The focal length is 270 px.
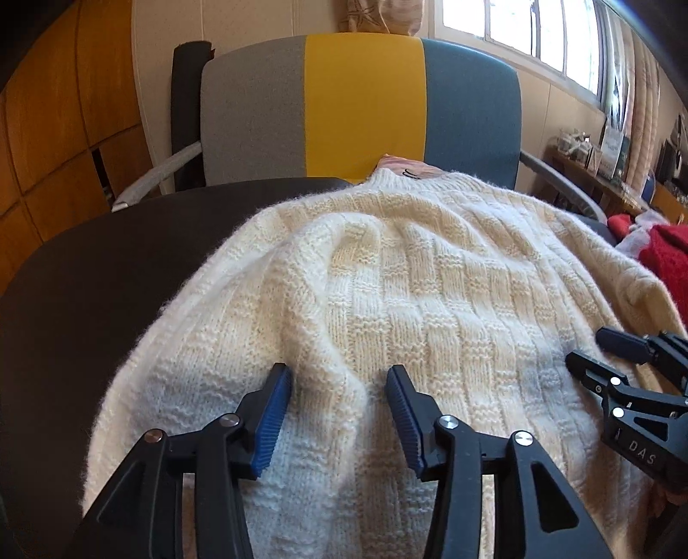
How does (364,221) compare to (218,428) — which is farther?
(364,221)

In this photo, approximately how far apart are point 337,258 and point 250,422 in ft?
0.336

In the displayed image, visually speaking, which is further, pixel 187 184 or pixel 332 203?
pixel 187 184

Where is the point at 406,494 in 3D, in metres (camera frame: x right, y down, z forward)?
(0.027, 0.076, 0.080)

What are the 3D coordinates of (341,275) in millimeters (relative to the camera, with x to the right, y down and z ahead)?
(2, -12, 143)

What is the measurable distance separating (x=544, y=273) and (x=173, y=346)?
0.226 m

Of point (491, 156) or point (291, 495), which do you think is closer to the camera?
point (291, 495)

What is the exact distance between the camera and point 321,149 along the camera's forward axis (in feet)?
2.355

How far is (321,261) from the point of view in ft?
0.451

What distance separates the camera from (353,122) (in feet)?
2.162

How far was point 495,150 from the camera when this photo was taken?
65.2cm

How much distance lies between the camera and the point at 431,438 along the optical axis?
0.222 feet

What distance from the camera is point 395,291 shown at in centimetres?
13.7

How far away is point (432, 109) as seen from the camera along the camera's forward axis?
612mm

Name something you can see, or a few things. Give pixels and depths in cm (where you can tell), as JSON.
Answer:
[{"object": "dark round table", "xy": [86, 275]}, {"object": "cream knitted sweater", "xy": [430, 293], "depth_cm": 13.7}]

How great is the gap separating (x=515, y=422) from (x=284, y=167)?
84.9 cm

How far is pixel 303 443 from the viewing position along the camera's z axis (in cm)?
9.1

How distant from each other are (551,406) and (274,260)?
0.550ft
